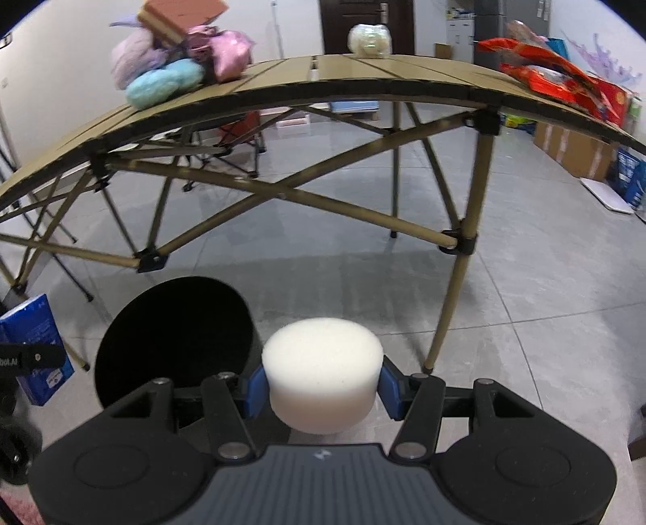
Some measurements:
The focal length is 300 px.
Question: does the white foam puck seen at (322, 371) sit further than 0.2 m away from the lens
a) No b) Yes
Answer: a) No

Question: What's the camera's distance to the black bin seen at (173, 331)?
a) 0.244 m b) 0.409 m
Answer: b) 0.409 m

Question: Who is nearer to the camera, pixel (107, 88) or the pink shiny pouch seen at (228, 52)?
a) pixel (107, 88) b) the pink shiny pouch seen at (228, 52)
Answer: b) the pink shiny pouch seen at (228, 52)

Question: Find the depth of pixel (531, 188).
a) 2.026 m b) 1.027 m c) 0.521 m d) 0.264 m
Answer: b) 1.027 m

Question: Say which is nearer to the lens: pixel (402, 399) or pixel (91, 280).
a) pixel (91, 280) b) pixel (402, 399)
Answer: b) pixel (402, 399)

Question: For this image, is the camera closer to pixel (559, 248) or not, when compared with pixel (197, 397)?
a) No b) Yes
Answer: a) No

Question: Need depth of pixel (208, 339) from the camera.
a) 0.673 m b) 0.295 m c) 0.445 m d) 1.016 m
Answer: c) 0.445 m

